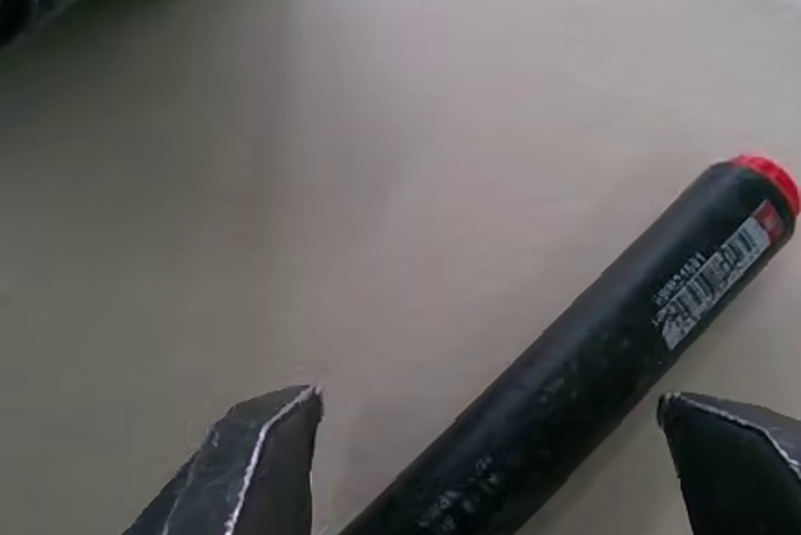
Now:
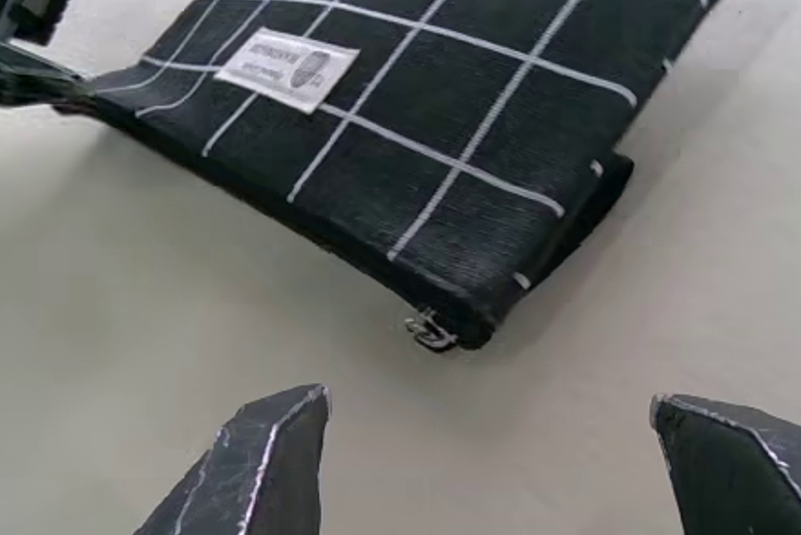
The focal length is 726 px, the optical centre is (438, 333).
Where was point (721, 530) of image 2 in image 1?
on the gripper
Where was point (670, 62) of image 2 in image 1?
moved
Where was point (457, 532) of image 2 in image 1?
out of view
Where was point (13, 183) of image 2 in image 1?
out of view
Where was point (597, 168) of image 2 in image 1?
moved
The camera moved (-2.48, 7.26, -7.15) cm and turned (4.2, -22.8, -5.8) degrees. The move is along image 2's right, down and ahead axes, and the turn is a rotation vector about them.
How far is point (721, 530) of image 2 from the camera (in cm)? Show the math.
In image 1: it moves with the camera, so can't triangulate
Depth ≈ 8.3 cm
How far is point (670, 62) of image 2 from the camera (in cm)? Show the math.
In image 1: it moved, so can't triangulate
Depth ≈ 17.9 cm
